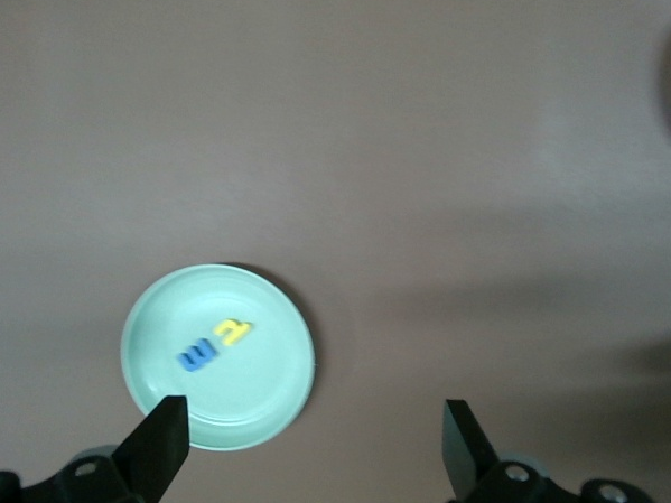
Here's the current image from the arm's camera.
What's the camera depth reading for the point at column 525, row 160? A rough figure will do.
The camera is 0.44 m from the point at column 525, row 160.
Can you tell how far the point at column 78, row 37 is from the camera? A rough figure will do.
It's 0.46 m away.
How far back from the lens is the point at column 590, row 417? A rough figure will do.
0.46 m from the camera.
